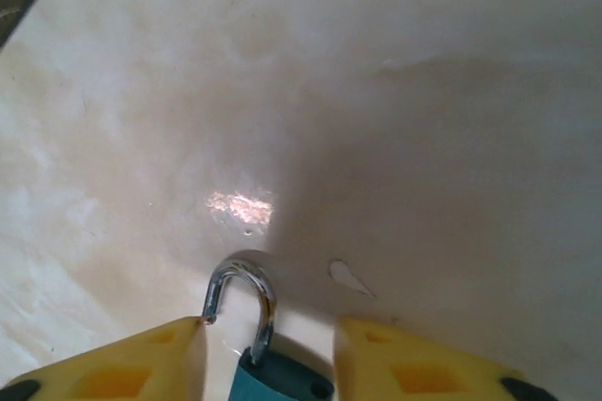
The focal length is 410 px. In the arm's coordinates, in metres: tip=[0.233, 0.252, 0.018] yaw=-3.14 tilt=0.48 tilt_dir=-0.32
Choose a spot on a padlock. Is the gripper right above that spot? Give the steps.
Padlock: pixel (278, 394)
Spot straight below the gripper: (288, 313)
Offset right in the image ~ 0.002 m
Offset up in the image ~ -0.016 m
Image right, in the arm's axes = (cos(yaw), sin(yaw)) = (cos(-3.14), sin(-3.14)) = (-1.000, -0.002)
Image up, in the arm's axes = (-sin(yaw), cos(yaw)) = (0.002, -1.000)
Move = offset right * image right + offset up * image up = 0.002 * (-1.000, -0.002) + (-0.016) * (0.002, -1.000) = (-0.002, 0.016) m
Target = tip + move = (0.233, 0.252) + (-0.002, 0.016) = (0.231, 0.268) m
Distance to move = sqrt((-0.002)**2 + 0.016**2) = 0.016 m
Lined up (within 0.02 m)? 0.016 < 0.02, so yes
